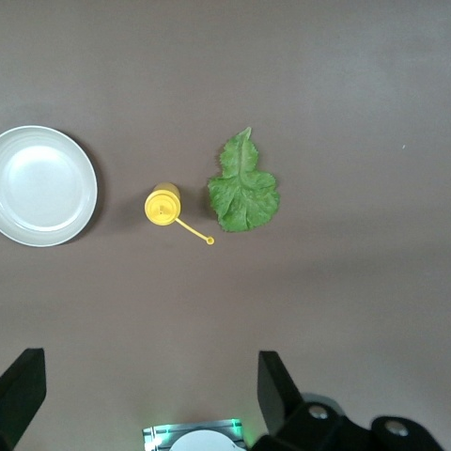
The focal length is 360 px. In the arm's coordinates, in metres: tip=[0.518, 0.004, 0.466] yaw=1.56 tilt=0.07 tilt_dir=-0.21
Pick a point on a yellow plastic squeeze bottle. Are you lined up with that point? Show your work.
Yellow plastic squeeze bottle: at (163, 207)
Where the gripper would land: (173, 211)
Offset right in the image ≈ -0.011 m
Offset up in the image ≈ 0.027 m
Image right, in the arm's axes = (cos(yaw), sin(yaw)) = (cos(1.56), sin(1.56)) = (0.011, 1.000)
Image up, in the arm's axes = (-sin(yaw), cos(yaw)) = (-1.000, 0.011)
Move = offset right × image right + offset up × image up = -0.011 × (0.011, 1.000) + 0.027 × (-1.000, 0.011) = (-0.027, -0.011) m
Target = tip + move = (0.518, 0.004) + (-0.027, -0.011) = (0.491, -0.007) m
Length of the move = √((-0.027)² + (-0.011)²) = 0.029 m
Lined up (within 0.02 m)? 0.029 ≥ 0.02, so no
